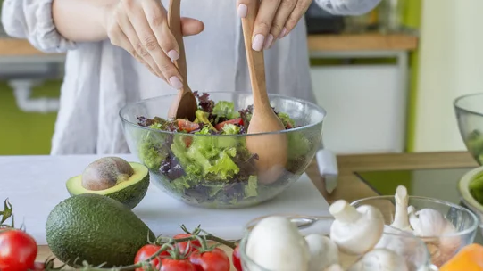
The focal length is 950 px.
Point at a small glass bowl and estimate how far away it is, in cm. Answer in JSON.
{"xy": [447, 212], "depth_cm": 90.2}
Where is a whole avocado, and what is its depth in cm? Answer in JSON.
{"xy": [95, 232], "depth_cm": 93.3}
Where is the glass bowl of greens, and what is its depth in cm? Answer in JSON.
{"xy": [220, 147], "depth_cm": 108.1}
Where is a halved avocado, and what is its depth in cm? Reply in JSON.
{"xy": [119, 190], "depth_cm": 108.2}
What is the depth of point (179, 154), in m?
1.10
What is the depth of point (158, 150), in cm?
112.3
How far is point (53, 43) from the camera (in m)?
1.49
